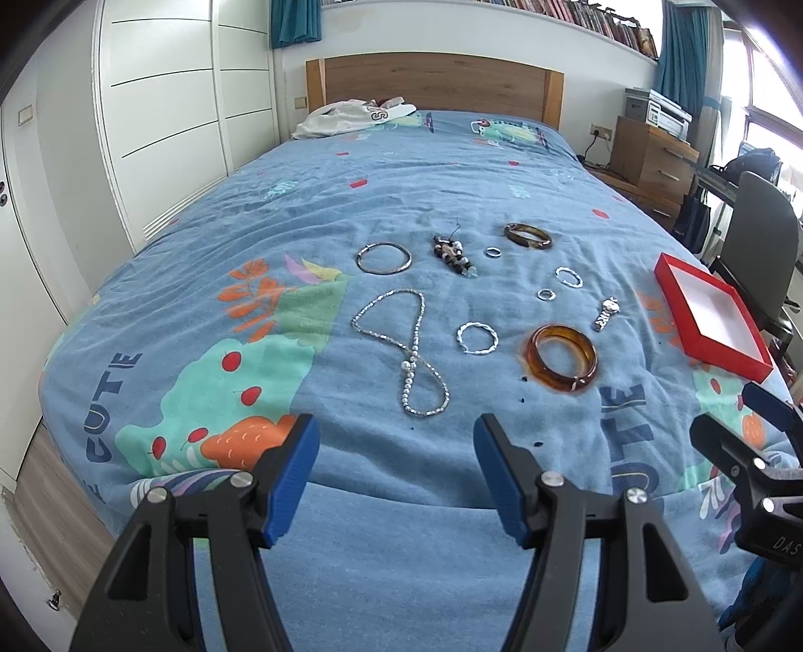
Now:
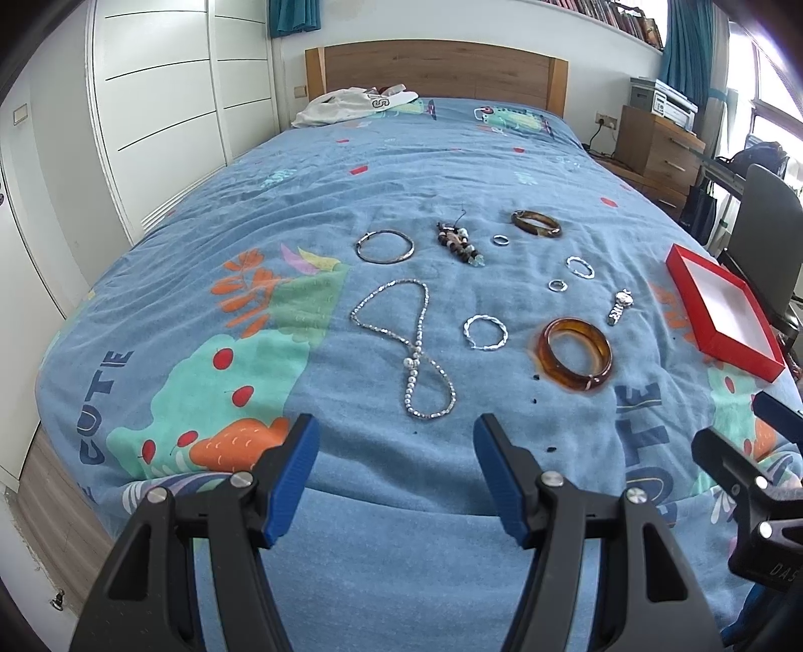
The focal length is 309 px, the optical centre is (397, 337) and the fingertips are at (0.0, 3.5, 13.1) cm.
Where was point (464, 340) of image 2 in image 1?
[457, 345]
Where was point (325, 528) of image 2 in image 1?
[328, 519]
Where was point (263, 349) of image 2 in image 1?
[270, 352]
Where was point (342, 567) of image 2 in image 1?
[344, 555]
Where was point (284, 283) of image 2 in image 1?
[289, 291]
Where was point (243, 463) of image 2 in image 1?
[252, 457]
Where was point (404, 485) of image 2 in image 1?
[402, 475]
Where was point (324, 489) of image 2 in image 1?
[328, 481]
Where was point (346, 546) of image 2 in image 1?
[348, 536]
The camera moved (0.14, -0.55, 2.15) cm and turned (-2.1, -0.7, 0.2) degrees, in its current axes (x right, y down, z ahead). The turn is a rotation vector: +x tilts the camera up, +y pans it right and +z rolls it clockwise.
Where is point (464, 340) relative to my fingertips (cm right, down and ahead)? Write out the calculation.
Match in image 1: (457, 345)
Lens distortion: small
With the camera's turn undone = (457, 345) rotated by (2.1, 0.7, -0.2) degrees = (461, 333)
Shift in y = 333 − 340 = -7 px, too small to triangulate
Depth ≈ 26.2 cm
Right of the camera = (x − centre x) × depth / focal length = (464 − 397) × 26.2 / 309 = 5.7 cm
Down from the camera = (y − centre y) × depth / focal length = (340 − 337) × 26.2 / 309 = 0.3 cm
From the fingertips = (right, down, depth) − fingertips = (5.7, 0.3, 26.2) − (0.0, 3.5, 13.1) = (5.7, -3.2, 13.1) cm
Would closing now pinch that exact spot? no
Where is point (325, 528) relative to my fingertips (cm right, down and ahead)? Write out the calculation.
Match in image 1: (328, 519)
Lens distortion: too large to triangulate
Depth ≈ 15.4 cm
Right of the camera ≈ -4.3 cm
Down from the camera ≈ 11.3 cm
From the fingertips = (right, down, depth) − fingertips = (-4.3, 11.3, 15.4) − (0.0, 3.5, 13.1) = (-4.3, 7.8, 2.3) cm
Would closing now pinch that exact spot? no
